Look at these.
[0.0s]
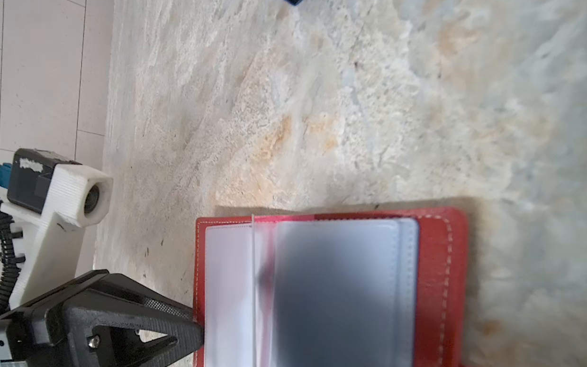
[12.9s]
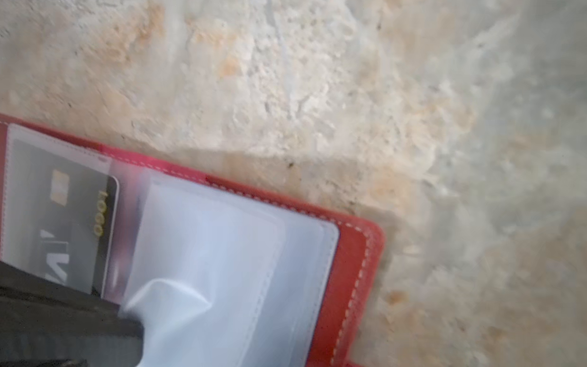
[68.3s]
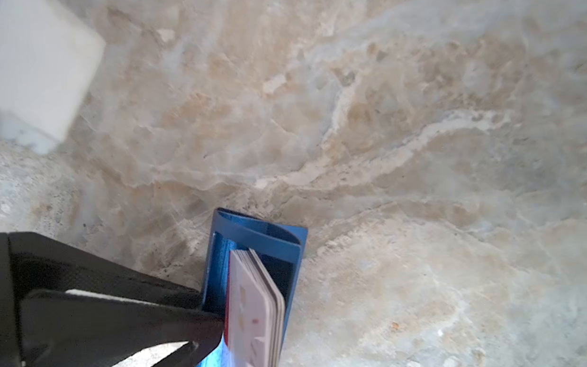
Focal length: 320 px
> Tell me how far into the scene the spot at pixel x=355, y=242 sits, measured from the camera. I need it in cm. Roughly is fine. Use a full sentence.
The camera is separated from the spot at pixel x=355, y=242 by 15 cm.
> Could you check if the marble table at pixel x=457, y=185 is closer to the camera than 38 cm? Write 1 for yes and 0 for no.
1
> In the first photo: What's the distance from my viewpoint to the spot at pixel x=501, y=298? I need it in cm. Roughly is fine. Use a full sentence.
The estimated depth of the spot at pixel x=501, y=298 from the camera is 9 cm.
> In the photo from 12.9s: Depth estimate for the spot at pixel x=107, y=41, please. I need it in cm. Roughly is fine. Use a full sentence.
The camera is separated from the spot at pixel x=107, y=41 by 12 cm.
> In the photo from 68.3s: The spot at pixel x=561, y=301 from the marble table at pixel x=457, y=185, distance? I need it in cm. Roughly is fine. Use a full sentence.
A string stretched from the spot at pixel x=561, y=301 to the marble table at pixel x=457, y=185 would measure 7 cm.
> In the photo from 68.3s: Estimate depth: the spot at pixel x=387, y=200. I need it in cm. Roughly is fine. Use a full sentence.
The picture puts the spot at pixel x=387, y=200 at a depth of 15 cm.
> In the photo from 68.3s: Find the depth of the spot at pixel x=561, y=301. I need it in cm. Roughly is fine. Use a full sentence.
The picture puts the spot at pixel x=561, y=301 at a depth of 15 cm.
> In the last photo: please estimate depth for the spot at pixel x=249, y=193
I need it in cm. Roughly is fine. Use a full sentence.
The z-distance from the camera to the spot at pixel x=249, y=193 is 16 cm.
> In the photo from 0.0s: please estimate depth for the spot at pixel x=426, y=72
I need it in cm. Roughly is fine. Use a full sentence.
Relative to the camera, the spot at pixel x=426, y=72 sits at a depth of 12 cm.
